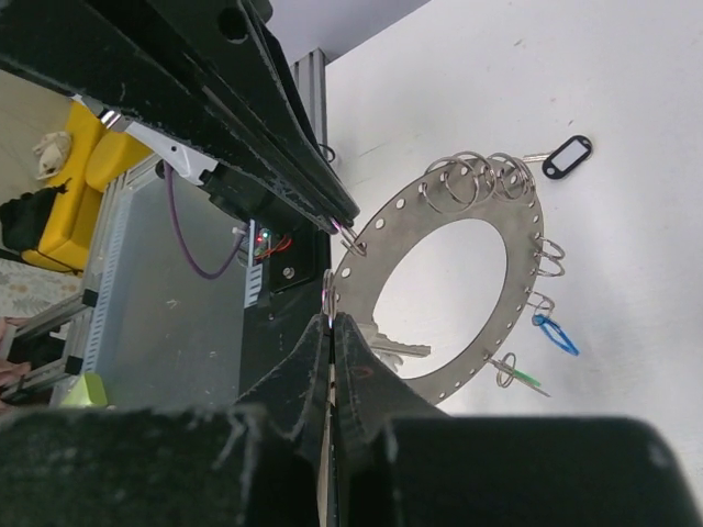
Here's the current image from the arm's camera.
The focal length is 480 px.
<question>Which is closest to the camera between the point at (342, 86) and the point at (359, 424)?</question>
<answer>point at (359, 424)</answer>
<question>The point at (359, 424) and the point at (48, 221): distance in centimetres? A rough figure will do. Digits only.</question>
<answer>272</answer>
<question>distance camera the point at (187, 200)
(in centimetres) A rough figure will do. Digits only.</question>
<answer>79</answer>
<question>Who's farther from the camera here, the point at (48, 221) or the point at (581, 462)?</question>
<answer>point at (48, 221)</answer>
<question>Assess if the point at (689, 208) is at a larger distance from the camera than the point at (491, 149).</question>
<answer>no</answer>
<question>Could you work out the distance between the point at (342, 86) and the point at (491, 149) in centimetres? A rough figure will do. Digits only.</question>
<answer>28</answer>
